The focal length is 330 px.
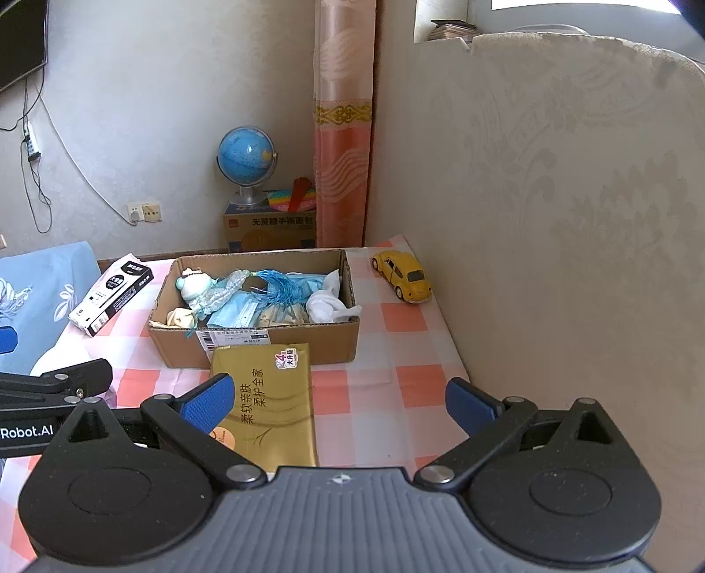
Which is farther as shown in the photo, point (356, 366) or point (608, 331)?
point (356, 366)

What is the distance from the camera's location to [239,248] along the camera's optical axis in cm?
114.0

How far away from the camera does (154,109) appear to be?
3.123 feet

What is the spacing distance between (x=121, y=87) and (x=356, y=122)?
3.207 ft

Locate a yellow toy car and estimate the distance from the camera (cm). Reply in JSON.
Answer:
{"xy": [403, 276], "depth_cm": 44.5}

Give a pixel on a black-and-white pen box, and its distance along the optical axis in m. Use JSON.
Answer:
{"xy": [110, 300], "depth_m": 0.405}

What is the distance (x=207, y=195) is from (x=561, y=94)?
131.1 centimetres

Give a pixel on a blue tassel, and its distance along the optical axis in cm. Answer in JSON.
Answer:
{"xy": [282, 287], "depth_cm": 39.5}

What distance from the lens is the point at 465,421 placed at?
108 mm

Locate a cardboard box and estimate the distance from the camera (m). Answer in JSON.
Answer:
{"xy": [327, 345], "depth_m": 0.340}

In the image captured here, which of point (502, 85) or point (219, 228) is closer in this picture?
point (502, 85)

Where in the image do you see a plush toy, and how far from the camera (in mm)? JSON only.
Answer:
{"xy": [194, 284], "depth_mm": 383}

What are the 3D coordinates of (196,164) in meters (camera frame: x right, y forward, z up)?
(-0.583, 1.134, 0.550)

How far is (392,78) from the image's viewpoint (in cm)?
57.9

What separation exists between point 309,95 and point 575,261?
115.3cm

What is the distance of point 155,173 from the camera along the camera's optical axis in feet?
3.679

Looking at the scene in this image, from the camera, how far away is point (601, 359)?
0.165 m

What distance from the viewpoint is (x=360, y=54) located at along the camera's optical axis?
639 mm

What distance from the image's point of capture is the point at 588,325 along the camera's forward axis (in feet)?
0.591

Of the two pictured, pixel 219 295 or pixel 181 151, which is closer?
pixel 219 295

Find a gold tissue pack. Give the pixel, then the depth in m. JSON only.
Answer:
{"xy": [269, 397], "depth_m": 0.259}

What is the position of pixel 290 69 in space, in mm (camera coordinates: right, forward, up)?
(-191, 956, 839)

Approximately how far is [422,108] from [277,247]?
2.632 ft
